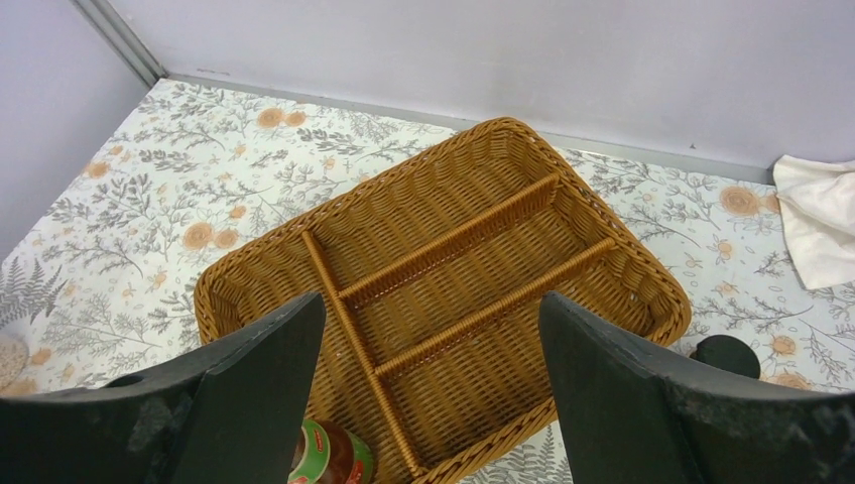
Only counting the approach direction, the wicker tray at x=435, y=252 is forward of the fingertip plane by 8 inches.
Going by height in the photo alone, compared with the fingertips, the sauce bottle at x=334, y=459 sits lower.
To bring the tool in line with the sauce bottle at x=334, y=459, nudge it left.
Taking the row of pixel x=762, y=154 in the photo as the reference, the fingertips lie below it.
